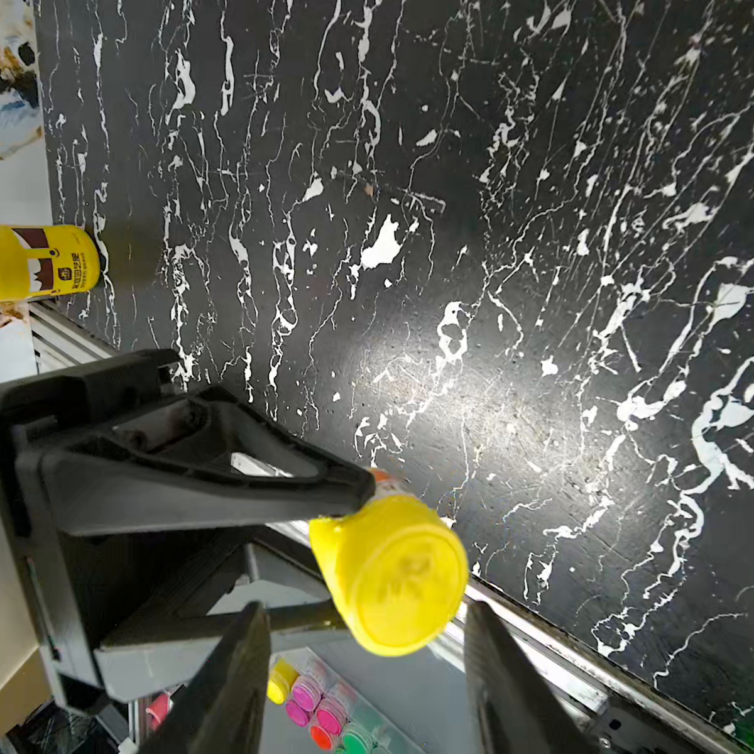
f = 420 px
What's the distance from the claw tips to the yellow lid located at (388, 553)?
~15 mm

